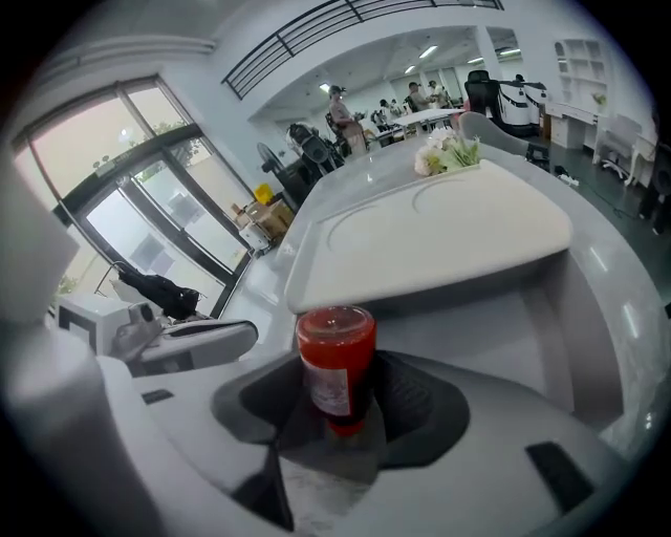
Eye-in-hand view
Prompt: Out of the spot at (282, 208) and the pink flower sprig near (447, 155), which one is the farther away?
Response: spot at (282, 208)

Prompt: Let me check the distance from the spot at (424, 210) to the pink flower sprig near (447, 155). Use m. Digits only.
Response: 0.229

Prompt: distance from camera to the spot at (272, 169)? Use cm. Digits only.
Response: 219.0

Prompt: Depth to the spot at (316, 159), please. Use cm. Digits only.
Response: 209.9

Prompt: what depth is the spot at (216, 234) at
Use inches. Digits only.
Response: 85.5

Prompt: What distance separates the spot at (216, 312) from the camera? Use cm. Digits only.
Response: 203.9

